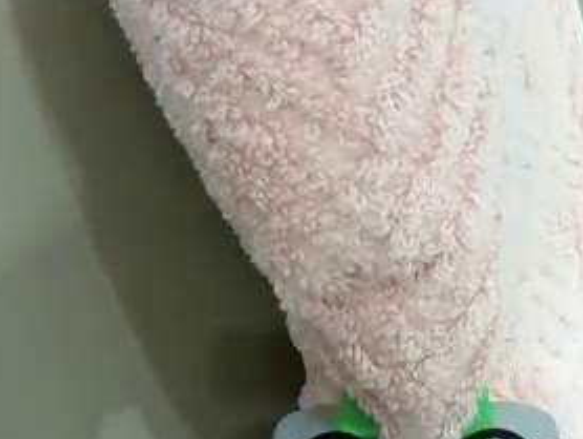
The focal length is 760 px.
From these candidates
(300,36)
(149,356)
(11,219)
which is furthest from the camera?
(149,356)

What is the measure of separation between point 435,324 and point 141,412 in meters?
0.083

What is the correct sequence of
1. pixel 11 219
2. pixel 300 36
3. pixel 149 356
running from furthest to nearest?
pixel 149 356
pixel 11 219
pixel 300 36

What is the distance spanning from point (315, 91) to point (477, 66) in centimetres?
2.4

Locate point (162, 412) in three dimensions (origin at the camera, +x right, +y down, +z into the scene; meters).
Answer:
(-0.030, 0.044, 0.171)

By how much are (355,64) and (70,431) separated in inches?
3.90

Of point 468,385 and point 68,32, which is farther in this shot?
point 68,32

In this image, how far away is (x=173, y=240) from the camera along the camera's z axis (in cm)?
17.7

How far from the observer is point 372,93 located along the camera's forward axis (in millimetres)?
106

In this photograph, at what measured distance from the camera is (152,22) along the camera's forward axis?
0.107 meters

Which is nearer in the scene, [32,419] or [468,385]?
[468,385]

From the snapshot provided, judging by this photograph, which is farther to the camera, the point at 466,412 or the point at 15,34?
the point at 15,34

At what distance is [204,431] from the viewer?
7.07 inches

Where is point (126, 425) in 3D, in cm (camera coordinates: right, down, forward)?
(-3.7, 4.6, 16.4)

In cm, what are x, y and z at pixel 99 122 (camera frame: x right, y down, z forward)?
(-4.2, -2.0, 16.3)

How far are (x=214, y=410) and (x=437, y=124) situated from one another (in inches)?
4.09

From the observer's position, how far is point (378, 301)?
11.2 centimetres

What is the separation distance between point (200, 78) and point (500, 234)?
1.97 inches

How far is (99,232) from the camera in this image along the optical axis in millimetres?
162

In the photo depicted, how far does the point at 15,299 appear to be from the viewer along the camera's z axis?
0.481 ft

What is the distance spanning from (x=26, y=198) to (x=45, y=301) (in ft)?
0.069

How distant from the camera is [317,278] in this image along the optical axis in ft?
0.371

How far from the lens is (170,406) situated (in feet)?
0.568
